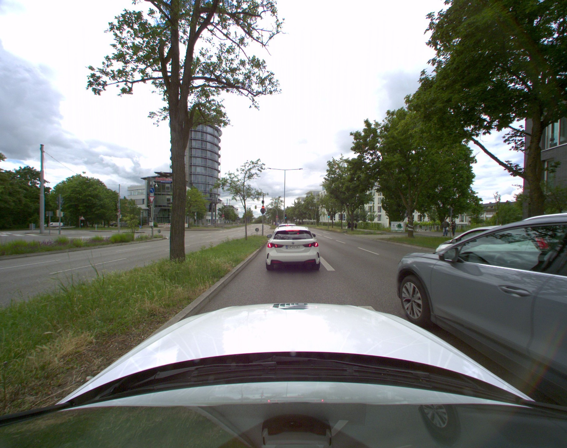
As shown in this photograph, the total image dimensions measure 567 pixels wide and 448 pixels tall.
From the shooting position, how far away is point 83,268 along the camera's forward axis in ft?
25.3

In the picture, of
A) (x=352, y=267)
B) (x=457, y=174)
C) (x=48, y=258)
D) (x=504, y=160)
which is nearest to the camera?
(x=352, y=267)

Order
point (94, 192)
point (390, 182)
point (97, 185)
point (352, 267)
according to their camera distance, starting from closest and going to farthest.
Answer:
point (352, 267) < point (390, 182) < point (94, 192) < point (97, 185)

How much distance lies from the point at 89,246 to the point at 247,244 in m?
11.5

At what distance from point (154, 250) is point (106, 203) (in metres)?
49.5

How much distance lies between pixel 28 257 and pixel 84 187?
4818 centimetres

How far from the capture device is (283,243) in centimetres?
661

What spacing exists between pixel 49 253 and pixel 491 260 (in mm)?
18626

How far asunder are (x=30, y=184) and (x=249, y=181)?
264ft

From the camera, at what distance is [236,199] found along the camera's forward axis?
17.3m

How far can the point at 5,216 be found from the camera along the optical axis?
48350 millimetres

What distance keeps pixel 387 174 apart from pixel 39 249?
2583 centimetres

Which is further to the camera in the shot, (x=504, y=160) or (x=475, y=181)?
(x=475, y=181)

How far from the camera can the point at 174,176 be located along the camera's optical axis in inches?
251

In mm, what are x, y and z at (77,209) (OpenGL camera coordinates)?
(-46774, 2803, -47253)

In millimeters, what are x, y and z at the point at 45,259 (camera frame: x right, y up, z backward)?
(-11814, -1764, -10345)

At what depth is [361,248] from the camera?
12.9 metres

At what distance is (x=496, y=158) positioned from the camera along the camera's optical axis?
30.2 feet

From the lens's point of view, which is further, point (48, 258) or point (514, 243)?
point (48, 258)

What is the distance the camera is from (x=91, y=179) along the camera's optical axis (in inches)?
2297

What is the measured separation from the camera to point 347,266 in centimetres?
750

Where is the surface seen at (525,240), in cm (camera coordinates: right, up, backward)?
(206, -15, -184)

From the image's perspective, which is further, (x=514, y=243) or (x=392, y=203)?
(x=392, y=203)
